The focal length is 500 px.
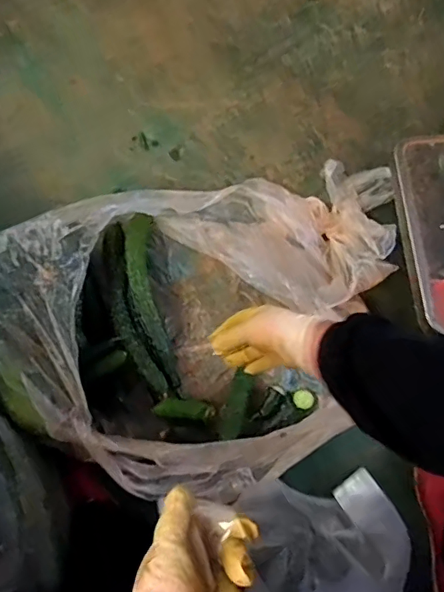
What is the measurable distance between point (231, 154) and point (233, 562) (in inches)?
28.76

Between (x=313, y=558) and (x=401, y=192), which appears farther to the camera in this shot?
(x=401, y=192)

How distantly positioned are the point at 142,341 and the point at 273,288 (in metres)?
0.224

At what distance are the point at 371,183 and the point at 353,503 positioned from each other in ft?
1.765

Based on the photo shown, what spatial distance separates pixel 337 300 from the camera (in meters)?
0.707

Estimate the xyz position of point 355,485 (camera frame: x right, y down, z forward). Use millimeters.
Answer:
(162, 232, 620)

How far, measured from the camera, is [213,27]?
1.030m

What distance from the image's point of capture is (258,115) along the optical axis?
0.950m

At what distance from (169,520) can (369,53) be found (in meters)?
0.966

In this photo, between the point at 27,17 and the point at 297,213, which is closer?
the point at 297,213

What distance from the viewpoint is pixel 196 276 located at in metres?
0.848

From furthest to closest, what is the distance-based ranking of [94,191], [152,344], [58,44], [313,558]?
[58,44] > [94,191] > [152,344] > [313,558]

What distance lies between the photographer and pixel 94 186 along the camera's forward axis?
88.5cm

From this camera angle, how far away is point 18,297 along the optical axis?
652 mm

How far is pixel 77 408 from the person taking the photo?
23.64 inches

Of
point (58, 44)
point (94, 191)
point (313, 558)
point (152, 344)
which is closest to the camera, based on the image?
point (313, 558)

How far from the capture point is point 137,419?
751 mm

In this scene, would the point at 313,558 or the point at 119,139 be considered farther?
the point at 119,139

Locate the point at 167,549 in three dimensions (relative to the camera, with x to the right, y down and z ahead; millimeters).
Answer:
(-37, 168, 332)

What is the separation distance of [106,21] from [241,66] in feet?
1.021

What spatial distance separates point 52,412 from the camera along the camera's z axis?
59.5cm

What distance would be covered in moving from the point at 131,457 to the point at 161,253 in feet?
1.157

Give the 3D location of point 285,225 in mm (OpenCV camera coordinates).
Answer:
(101, -113, 815)
